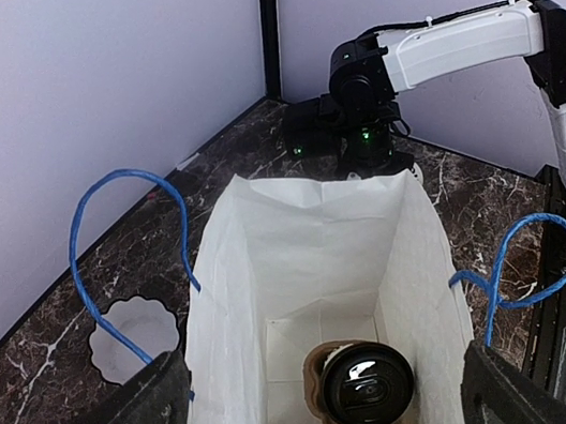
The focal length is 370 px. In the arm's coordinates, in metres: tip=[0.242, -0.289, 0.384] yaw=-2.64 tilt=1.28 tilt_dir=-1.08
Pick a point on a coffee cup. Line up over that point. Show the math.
Coffee cup: at (367, 385)
Going straight down, the gripper lands: below the picture
Error right in the picture ≈ 0.039 m
Error up in the picture ≈ 0.065 m
Picture right, in the arm's axes = (cos(yaw), sin(yaw)) = (cos(-2.64), sin(-2.64)) = (-0.877, -0.481)
Picture up, in the arm's axes = (-sin(yaw), cos(yaw)) = (0.481, -0.877)
Move = error right · picture right + error up · picture up = 0.039 · (-0.877, -0.481) + 0.065 · (0.481, -0.877) = (-0.003, -0.076) m
Goal = tip + move = (0.242, -0.289) + (-0.003, -0.076) = (0.239, -0.365) m
Length of the move = √((-0.003)² + (-0.076)²) = 0.076 m
Lined up before moving (within 0.02 m)? 0.076 ≥ 0.02, so no
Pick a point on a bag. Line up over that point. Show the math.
Bag: at (306, 242)
Going straight down, the gripper lands: below the picture
Error right in the picture ≈ -0.015 m
Error up in the picture ≈ 0.195 m
Picture right, in the arm's axes = (cos(yaw), sin(yaw)) = (cos(-2.64), sin(-2.64)) = (-0.877, -0.481)
Picture up, in the arm's axes = (-sin(yaw), cos(yaw)) = (0.481, -0.877)
Move = error right · picture right + error up · picture up = -0.015 · (-0.877, -0.481) + 0.195 · (0.481, -0.877) = (0.107, -0.164) m
Goal = tip + move = (0.242, -0.289) + (0.107, -0.164) = (0.349, -0.453) m
Length of the move = √(0.107² + (-0.164)²) = 0.196 m
Lined up before moving (within 0.02 m)? 0.196 ≥ 0.02, so no
